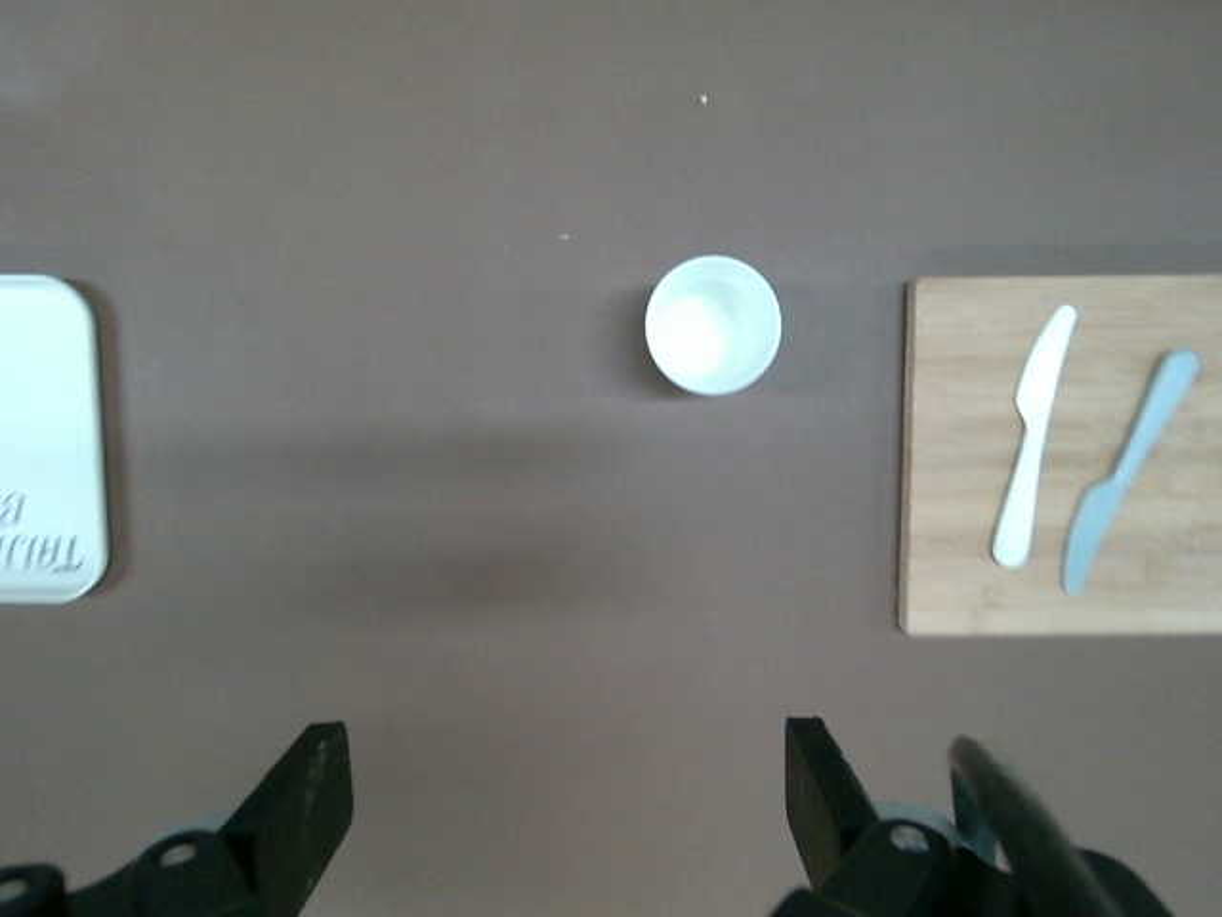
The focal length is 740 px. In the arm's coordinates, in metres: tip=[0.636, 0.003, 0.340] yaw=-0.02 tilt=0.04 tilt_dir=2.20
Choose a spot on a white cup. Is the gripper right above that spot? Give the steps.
White cup: at (715, 310)
Where the gripper would land: (608, 508)
Gap right in the picture ≈ 0.069 m
Gap up in the picture ≈ 0.129 m
Picture right, in the arm's axes = (cos(yaw), sin(yaw)) = (cos(-0.02), sin(-0.02)) = (1.000, -0.020)
Picture up, in the arm's axes = (-sin(yaw), cos(yaw)) = (0.020, 1.000)
Move = gap right × picture right + gap up × picture up = 0.069 × (1.000, -0.020) + 0.129 × (0.020, 1.000) = (0.072, 0.128) m
Target = tip + move = (0.636, 0.003) + (0.072, 0.128) = (0.708, 0.131) m
Distance to move = √(0.072² + 0.128²) = 0.147 m
Lined up (within 0.02 m)? 0.147 ≥ 0.02, so no
